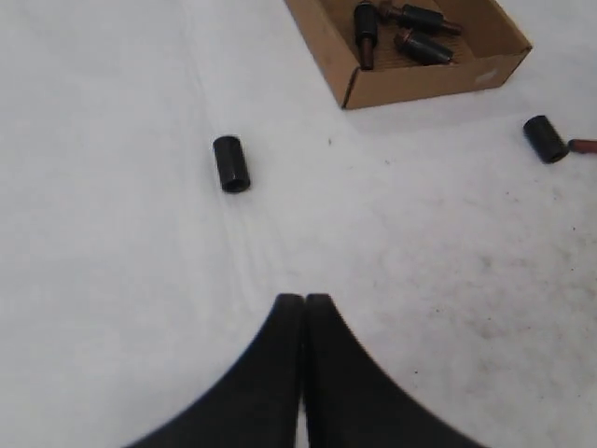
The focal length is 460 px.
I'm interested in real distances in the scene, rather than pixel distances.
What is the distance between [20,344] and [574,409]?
28.4cm

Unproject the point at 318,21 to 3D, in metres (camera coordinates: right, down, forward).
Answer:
(0.014, -0.134, 0.339)

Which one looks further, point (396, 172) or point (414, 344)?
point (396, 172)

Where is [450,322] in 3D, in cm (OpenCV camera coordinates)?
(8.6, 6.7, 26.3)

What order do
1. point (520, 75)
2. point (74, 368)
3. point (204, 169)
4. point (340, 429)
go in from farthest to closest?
point (520, 75), point (204, 169), point (74, 368), point (340, 429)

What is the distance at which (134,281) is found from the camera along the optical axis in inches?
9.58

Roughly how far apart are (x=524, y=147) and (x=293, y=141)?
0.178m

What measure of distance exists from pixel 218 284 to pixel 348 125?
5.95 inches

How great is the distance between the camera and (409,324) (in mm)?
258

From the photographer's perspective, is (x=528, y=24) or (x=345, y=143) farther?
(x=528, y=24)

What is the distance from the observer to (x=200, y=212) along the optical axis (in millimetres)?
272

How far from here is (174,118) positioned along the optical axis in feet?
1.007

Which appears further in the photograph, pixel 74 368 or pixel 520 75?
pixel 520 75

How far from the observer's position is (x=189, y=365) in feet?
0.742

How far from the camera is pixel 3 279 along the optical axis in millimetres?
232

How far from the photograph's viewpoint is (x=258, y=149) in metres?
0.305

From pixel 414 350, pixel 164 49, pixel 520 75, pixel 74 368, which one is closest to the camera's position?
pixel 74 368

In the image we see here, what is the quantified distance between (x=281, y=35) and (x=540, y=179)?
22.5cm

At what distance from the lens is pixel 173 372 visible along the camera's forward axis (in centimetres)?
22.3

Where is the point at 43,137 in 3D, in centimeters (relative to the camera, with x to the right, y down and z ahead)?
(-15.4, -4.0, 28.1)

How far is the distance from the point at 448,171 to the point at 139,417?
0.242 meters

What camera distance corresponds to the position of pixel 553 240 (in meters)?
0.308

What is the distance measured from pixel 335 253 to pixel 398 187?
71 millimetres
